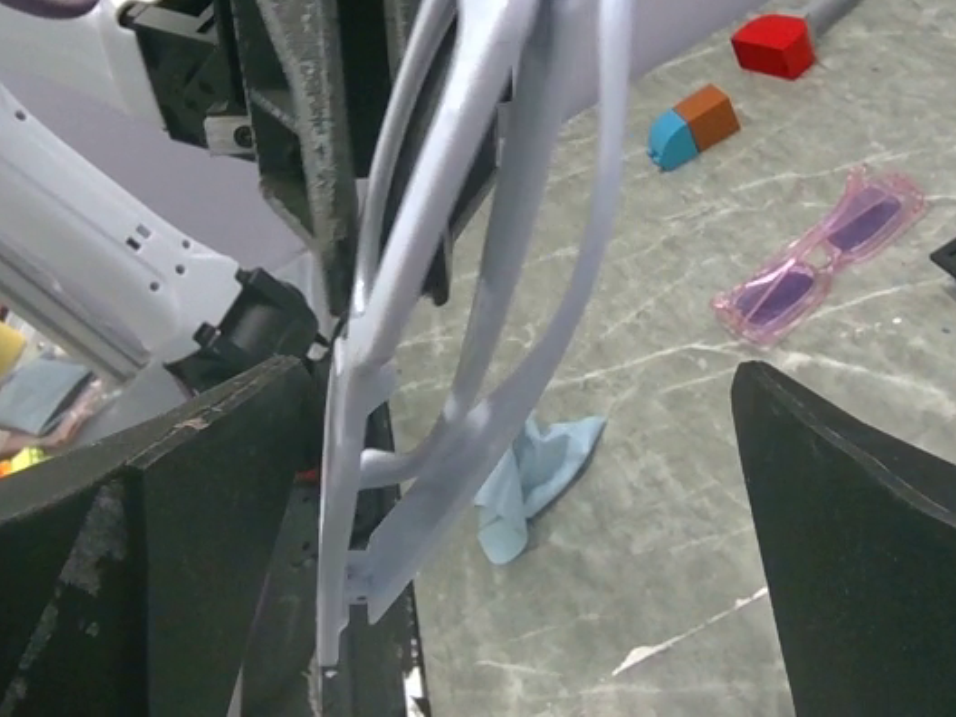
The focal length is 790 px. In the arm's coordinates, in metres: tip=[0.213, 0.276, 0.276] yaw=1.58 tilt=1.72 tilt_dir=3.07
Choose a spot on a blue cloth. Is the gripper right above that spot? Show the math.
Blue cloth: at (545, 458)
Where the gripper would land: (516, 377)
Gap right in the image ≈ -0.118 m (measured parallel to the ground, though from here the point appears right of the landing spot)
Gap up in the image ≈ 0.191 m (measured parallel to the ground, though from here the point appears below the landing spot)
Image right, in the arm's axes = (cos(yaw), sin(yaw)) = (cos(1.58), sin(1.58)) = (-0.009, 1.000)
Image up, in the arm's axes = (-sin(yaw), cos(yaw)) = (-1.000, -0.009)
Move = gap right × image right + gap up × image up = -0.118 × (-0.009, 1.000) + 0.191 × (-1.000, -0.009) = (-0.190, -0.120) m
New position = tip + move = (0.213, 0.276) + (-0.190, -0.120) = (0.023, 0.156) m
Distance to move = √((-0.190)² + (-0.120)²) = 0.225 m
Lined up (within 0.02 m)? 0.225 ≥ 0.02, so no
